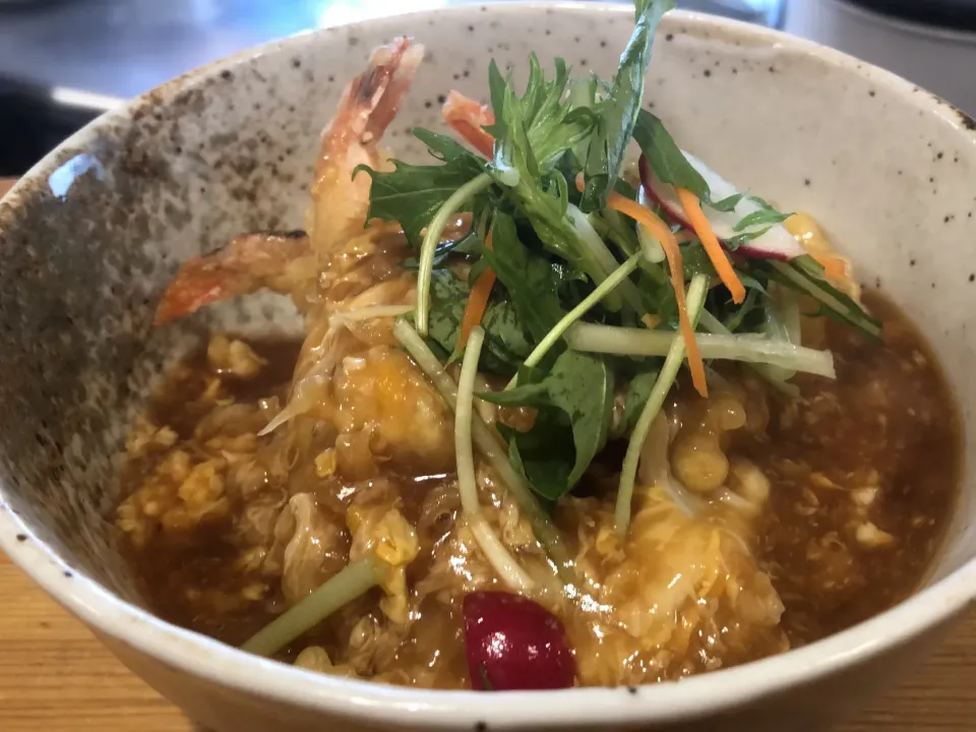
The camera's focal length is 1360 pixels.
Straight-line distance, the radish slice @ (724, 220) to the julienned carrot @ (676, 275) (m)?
0.023 m
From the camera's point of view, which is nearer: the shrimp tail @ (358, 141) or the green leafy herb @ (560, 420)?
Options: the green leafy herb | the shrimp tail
the green leafy herb
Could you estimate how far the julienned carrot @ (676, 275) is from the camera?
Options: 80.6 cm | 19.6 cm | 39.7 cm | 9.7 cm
19.6 cm
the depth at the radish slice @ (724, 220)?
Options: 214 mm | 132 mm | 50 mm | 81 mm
214 mm
